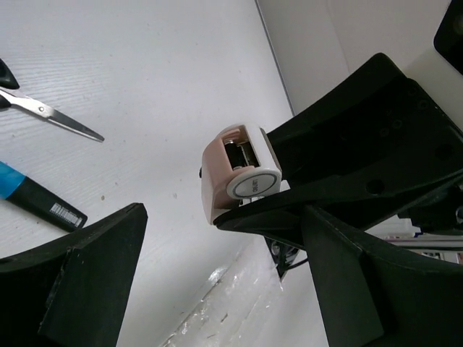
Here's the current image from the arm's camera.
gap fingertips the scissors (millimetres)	262
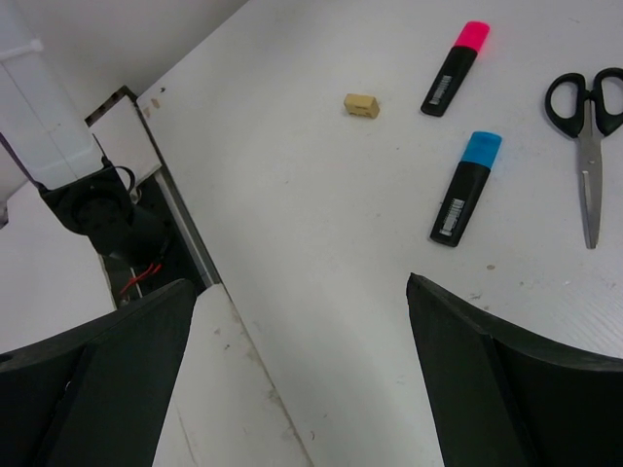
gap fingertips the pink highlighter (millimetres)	336
